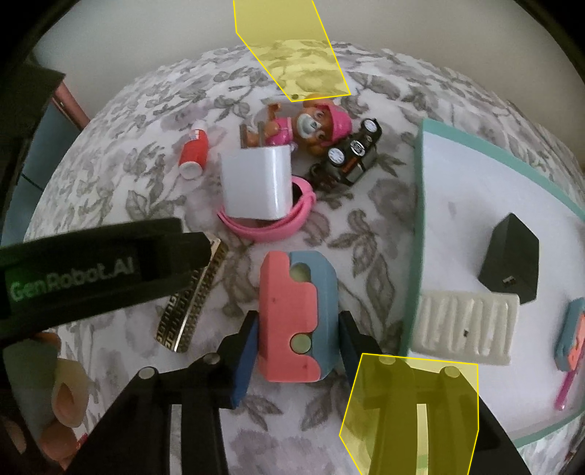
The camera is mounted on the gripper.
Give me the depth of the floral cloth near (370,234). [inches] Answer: roughly 5.4 in
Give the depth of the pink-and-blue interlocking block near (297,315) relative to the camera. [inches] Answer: roughly 4.2 in
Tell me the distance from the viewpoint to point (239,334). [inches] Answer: roughly 3.7 in
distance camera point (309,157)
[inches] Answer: roughly 6.3 in
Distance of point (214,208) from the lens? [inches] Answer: roughly 6.3 in
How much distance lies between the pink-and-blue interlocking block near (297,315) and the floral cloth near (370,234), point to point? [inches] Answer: roughly 2.8 in
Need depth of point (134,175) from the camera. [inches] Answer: roughly 7.7 in
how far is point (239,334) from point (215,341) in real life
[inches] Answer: roughly 1.9 in
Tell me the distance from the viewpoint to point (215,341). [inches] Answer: roughly 5.1 in
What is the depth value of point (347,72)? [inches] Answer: roughly 7.4 in
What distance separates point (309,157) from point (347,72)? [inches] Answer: roughly 5.8 in
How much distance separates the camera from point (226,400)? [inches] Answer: roughly 2.4 in
